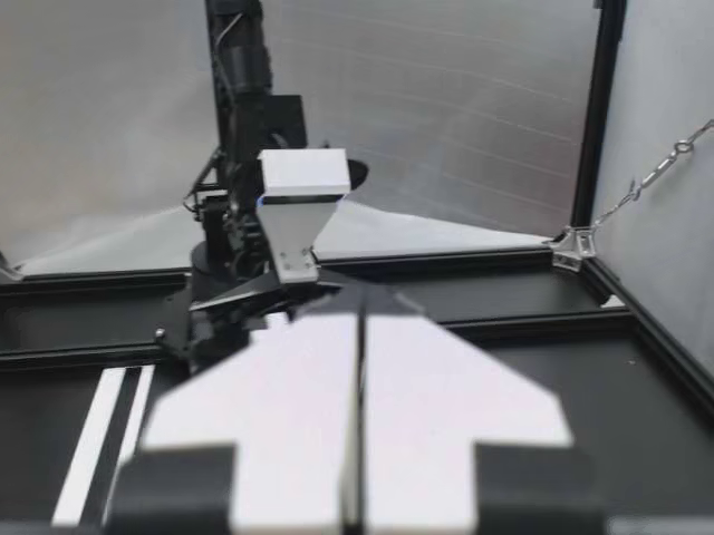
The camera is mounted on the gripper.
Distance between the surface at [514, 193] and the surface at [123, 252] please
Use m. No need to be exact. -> About 0.54 metres.
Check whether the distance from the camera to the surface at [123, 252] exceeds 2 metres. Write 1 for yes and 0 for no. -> 0
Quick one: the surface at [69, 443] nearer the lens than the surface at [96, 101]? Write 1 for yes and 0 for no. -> 1
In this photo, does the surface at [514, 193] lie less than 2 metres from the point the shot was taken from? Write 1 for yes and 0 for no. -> 1
